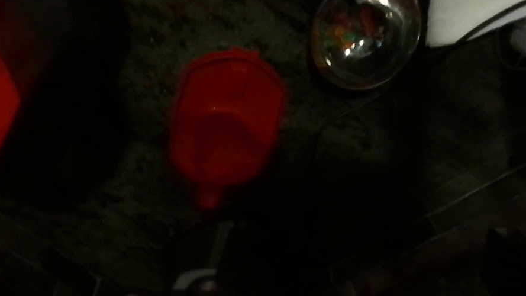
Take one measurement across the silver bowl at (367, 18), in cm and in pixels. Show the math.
Actual size ≈ 12.8 cm
Edge pixels: (311, 36), (419, 36)
Apparent size = 419 - 311 = 108 px
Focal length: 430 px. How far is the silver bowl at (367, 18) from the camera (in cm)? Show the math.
Depth = focal length × actual size / apparent size = 430 × 12.8 / 108 = 51.0 cm
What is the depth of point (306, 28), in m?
0.518
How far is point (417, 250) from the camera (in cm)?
70.7
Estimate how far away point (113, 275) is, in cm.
73.6
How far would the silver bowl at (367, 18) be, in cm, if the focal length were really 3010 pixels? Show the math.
Depth = focal length × actual size / apparent size = 3010 × 12.8 / 108 = 356.7 cm
